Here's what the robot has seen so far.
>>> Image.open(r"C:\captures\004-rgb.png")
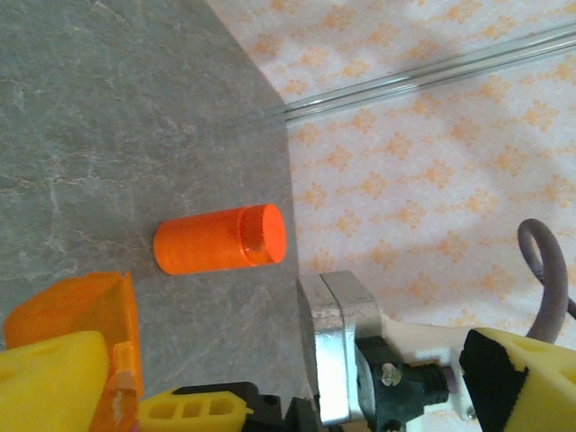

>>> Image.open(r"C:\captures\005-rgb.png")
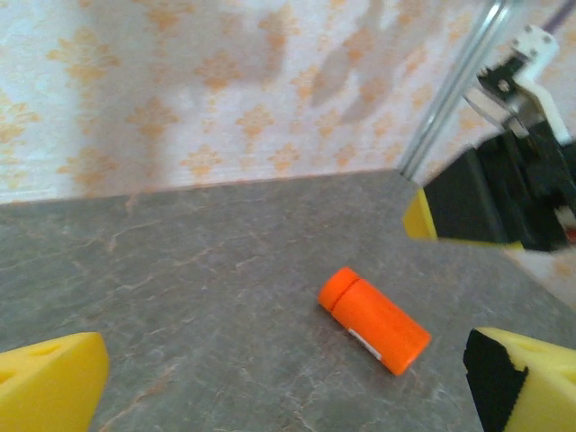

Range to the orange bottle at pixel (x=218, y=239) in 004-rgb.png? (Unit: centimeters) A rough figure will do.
29 centimetres.
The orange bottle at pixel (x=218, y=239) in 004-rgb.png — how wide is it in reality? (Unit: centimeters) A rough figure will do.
5 centimetres.
